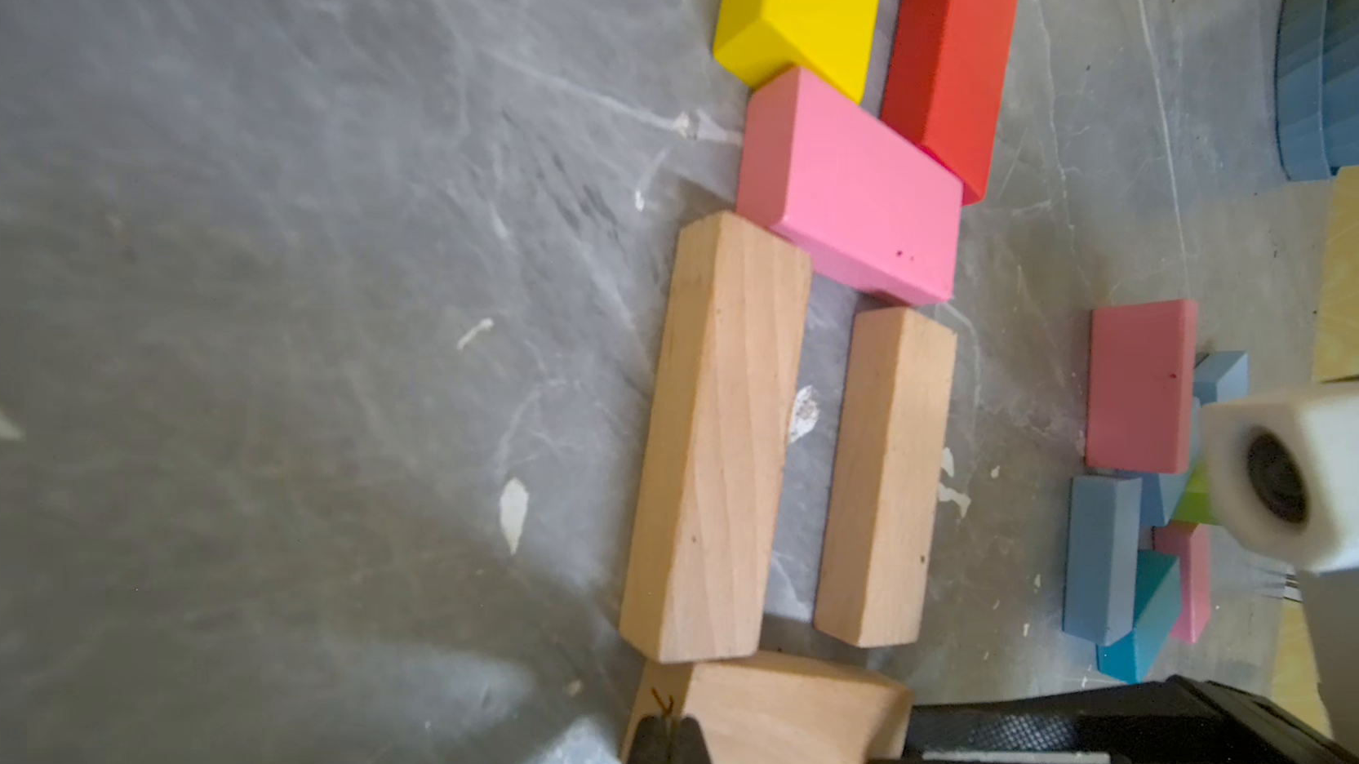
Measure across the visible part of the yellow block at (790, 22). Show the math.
Actual span ≈ 3.2 cm
Endpoints: (720, 13), (872, 33)
Span in pixels = sqrt((872 - 720)^2 + (33 - 13)^2) = 153 px
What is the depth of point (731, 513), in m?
0.101
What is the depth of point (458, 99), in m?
0.084
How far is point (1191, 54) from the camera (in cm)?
27.2
